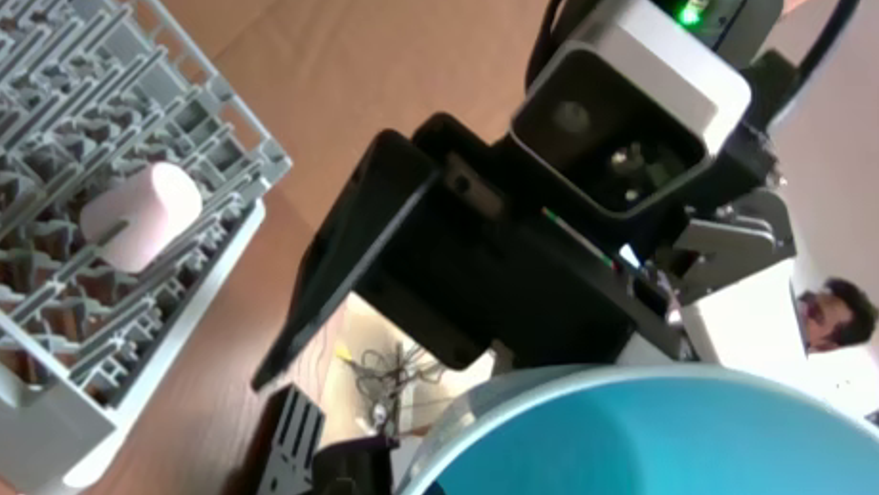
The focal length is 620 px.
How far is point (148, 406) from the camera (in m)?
0.537
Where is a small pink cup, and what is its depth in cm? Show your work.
Pixel: (144, 216)
Endpoints: (111, 182), (169, 243)
Apparent size = sqrt((169 - 111)^2 + (243 - 182)^2) = 84 px
True size ≈ 7.2 cm
Depth = focal length * true size / apparent size = 620 * 7.2 / 84 = 53.1 cm
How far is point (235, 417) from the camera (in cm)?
62.4
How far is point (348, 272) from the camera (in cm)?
16.0
